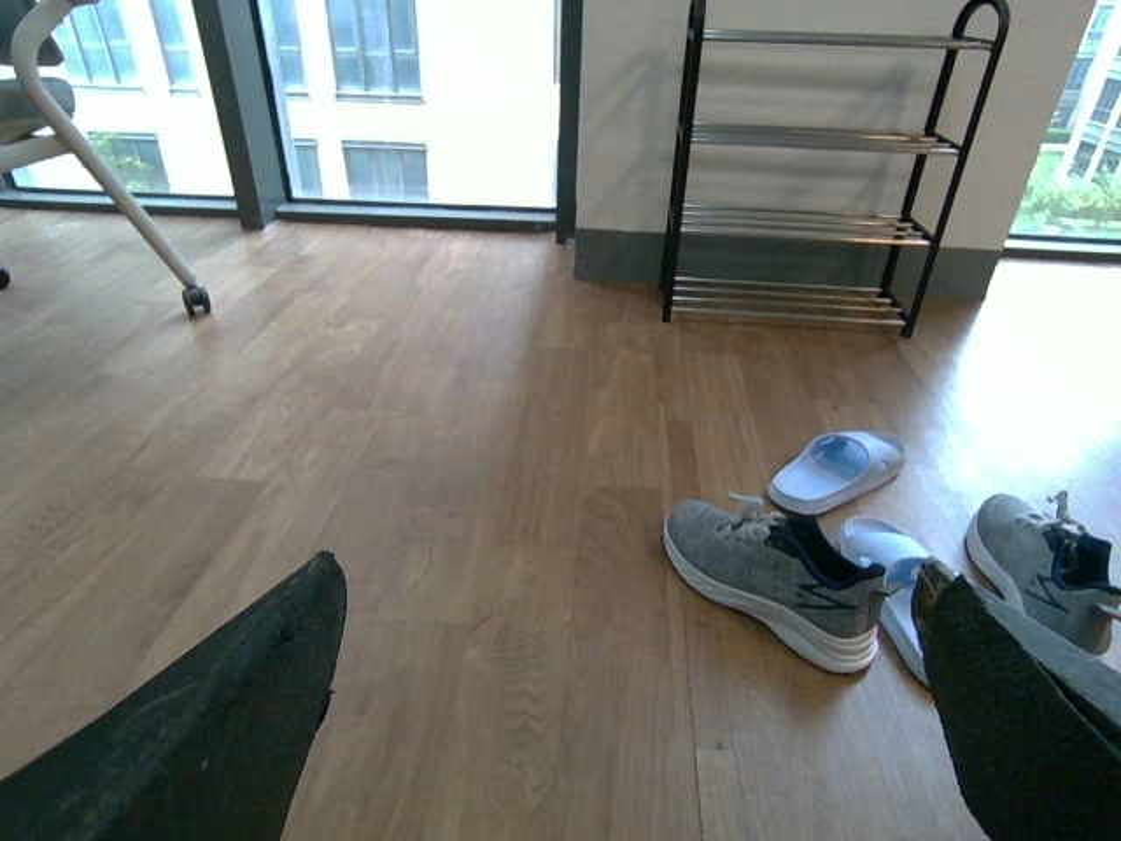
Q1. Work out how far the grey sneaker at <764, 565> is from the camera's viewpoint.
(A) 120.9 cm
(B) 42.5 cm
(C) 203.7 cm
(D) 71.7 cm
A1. D

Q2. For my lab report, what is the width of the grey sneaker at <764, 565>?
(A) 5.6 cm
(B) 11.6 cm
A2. B

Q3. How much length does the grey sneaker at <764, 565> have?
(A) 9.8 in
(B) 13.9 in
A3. A

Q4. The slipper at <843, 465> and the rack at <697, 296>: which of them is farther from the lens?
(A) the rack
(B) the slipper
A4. A

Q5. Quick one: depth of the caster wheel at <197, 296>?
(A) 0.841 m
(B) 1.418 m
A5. B

